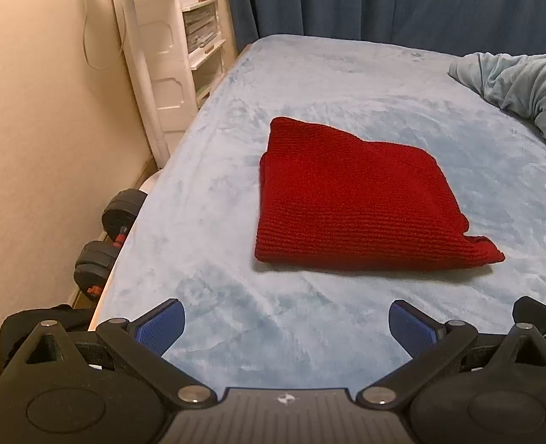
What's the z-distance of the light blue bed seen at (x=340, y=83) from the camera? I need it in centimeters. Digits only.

89.0

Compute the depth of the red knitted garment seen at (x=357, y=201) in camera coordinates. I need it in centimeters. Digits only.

39.7

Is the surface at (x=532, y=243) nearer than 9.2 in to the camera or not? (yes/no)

no

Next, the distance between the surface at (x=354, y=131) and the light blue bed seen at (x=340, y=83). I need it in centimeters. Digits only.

32.2

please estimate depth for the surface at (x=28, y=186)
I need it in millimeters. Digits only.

640

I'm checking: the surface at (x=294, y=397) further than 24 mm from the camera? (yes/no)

yes

